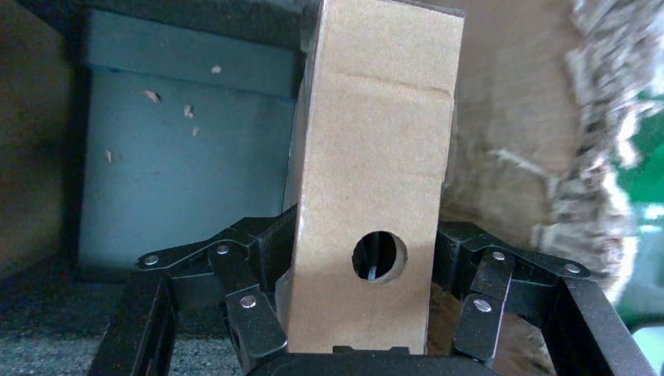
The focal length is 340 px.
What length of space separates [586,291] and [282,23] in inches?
9.51

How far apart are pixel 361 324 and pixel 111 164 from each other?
26.7 centimetres

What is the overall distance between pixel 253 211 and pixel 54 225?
15.7cm

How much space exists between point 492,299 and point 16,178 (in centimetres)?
30.6

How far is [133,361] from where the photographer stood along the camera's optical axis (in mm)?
69

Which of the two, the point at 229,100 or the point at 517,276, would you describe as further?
the point at 229,100

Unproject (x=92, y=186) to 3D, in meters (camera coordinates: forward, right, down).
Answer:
(0.287, -0.205, -0.005)

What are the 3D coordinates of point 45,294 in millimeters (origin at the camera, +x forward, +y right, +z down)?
(251, -214, 76)

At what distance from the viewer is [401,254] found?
0.13 metres

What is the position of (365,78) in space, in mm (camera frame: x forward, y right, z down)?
(119, 11, -39)

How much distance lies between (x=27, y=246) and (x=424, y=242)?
0.29 meters

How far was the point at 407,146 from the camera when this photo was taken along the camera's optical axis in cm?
12.2

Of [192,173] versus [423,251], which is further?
[192,173]

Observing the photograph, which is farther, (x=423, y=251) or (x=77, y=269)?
(x=77, y=269)

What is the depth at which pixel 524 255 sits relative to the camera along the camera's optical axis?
108mm

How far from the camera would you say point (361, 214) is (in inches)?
4.80

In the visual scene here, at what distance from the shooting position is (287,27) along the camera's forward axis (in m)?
0.26

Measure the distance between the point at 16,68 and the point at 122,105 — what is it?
0.218 feet

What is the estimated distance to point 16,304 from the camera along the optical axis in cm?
23.0

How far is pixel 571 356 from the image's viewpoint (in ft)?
0.28

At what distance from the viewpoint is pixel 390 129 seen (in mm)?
121
